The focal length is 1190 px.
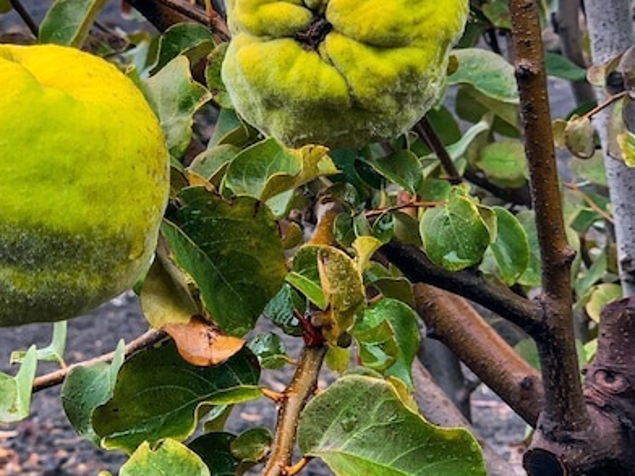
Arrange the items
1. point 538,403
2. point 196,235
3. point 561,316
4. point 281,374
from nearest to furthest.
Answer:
1. point 196,235
2. point 561,316
3. point 538,403
4. point 281,374

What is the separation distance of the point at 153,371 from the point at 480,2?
0.65 meters

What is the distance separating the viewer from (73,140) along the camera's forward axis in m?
0.46

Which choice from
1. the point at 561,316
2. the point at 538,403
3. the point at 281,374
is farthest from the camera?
the point at 281,374

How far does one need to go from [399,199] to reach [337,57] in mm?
189

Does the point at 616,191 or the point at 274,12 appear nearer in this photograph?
the point at 274,12

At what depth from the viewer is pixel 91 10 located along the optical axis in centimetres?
69

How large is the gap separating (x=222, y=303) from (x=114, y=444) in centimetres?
9

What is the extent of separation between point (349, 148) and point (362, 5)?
9 centimetres

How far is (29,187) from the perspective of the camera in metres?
0.46

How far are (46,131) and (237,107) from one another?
0.15 meters

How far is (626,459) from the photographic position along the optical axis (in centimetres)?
82

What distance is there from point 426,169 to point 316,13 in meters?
0.44

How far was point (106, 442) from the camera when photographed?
596 millimetres

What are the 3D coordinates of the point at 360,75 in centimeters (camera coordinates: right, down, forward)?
(2, -7, 54)

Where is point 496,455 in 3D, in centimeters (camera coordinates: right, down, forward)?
(18, 21, 120)

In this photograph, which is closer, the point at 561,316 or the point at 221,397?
the point at 221,397

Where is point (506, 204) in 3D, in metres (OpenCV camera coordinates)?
(0.19, -0.03, 1.24)

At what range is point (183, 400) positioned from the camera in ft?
1.97

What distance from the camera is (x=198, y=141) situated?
909 millimetres

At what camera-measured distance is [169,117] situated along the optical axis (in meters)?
0.62

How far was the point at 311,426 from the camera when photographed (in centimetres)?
52

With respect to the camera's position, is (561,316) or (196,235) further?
(561,316)
